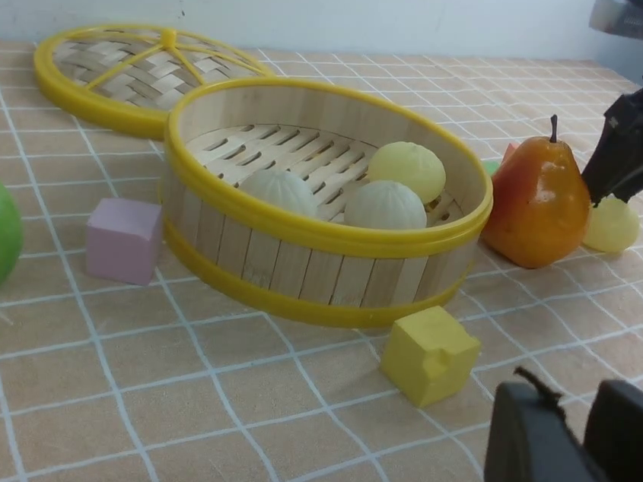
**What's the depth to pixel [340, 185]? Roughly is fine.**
19 in.

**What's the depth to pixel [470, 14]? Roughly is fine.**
36 in.

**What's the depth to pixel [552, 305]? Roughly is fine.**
18 in.

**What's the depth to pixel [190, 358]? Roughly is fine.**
14 in.

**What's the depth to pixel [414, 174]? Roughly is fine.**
18 in.

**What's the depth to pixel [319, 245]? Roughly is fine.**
14 in.

